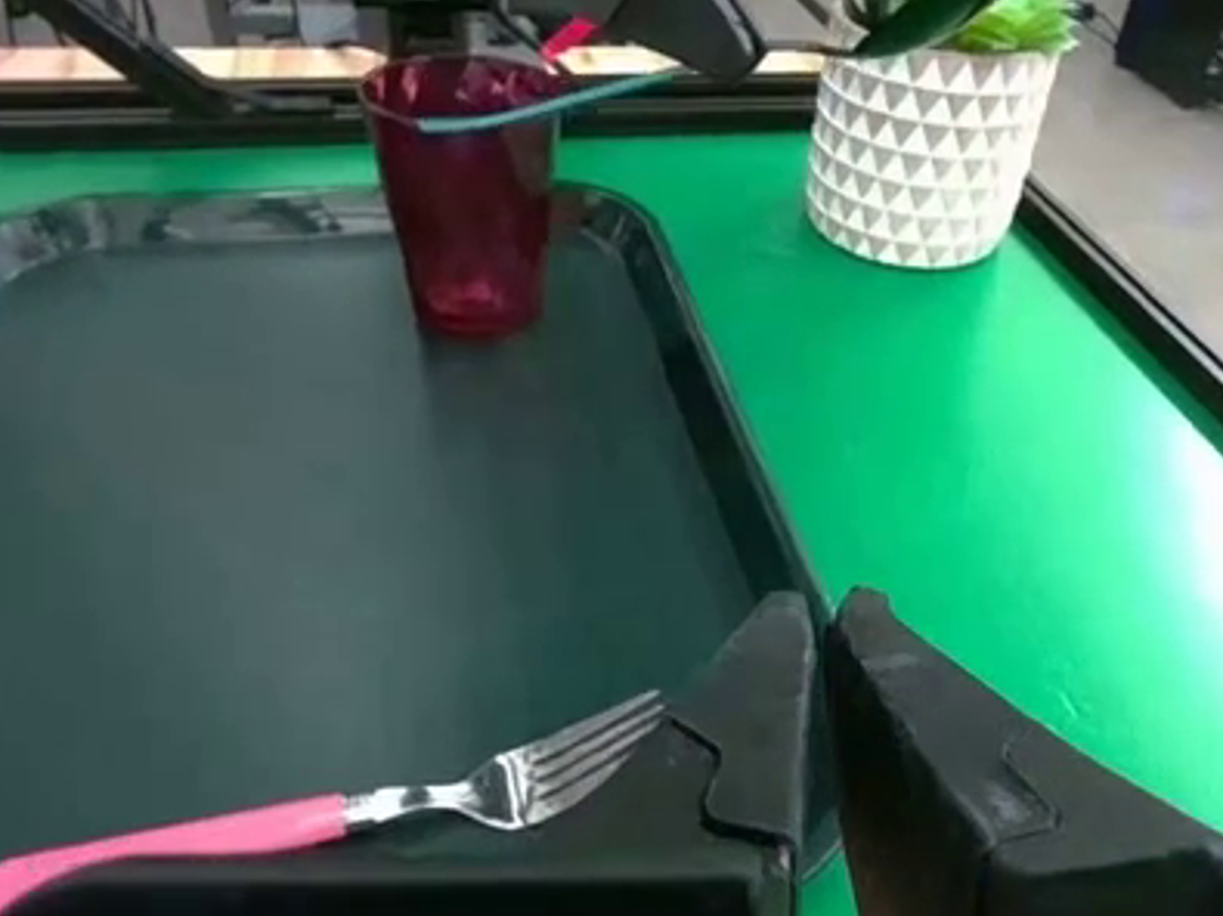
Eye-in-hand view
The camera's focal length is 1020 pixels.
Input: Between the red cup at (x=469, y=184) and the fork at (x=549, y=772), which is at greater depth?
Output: the red cup
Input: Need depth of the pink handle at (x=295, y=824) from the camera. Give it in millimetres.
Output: 307 millimetres
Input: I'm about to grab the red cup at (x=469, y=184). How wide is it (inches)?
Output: 3.0 inches
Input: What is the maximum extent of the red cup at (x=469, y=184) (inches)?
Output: 5.2 inches
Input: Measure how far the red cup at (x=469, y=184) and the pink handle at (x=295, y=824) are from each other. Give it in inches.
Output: 11.7 inches
